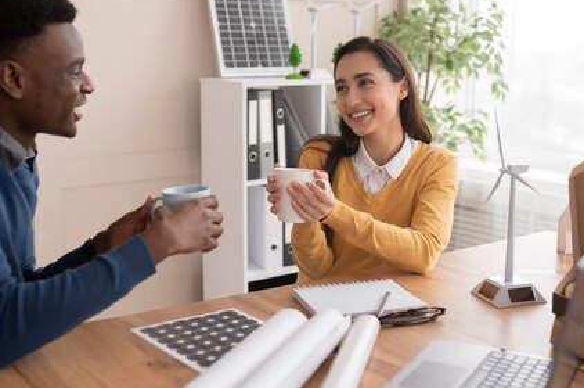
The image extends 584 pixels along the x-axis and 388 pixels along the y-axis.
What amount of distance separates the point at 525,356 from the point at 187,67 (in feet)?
7.50

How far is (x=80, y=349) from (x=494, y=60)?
9.54 feet

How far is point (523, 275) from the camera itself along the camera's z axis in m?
1.80

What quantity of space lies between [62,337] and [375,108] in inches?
43.5

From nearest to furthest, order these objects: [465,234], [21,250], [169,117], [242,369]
[242,369], [21,250], [169,117], [465,234]

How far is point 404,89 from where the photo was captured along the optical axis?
2.20 m

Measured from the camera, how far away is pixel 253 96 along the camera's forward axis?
301cm

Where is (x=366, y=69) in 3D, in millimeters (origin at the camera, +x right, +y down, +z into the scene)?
(209, -350, 2121)

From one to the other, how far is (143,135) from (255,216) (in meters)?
0.58

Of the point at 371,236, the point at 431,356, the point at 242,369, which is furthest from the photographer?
the point at 371,236

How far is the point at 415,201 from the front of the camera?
80.8 inches

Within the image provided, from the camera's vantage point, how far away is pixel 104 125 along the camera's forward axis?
3.04 metres

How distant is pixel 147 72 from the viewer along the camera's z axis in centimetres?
311

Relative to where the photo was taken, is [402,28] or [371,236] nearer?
[371,236]

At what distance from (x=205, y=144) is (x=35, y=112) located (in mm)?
1826

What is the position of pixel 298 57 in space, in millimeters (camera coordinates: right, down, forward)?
(27, -573, 3166)

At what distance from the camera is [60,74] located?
1.35m

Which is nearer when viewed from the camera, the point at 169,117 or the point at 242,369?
the point at 242,369

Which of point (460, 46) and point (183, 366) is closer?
point (183, 366)

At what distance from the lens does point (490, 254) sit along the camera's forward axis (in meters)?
1.98

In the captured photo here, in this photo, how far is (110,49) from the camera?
3.00 metres

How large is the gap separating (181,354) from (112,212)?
1919 millimetres

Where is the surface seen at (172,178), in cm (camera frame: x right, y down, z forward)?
(-51, -7, 325)
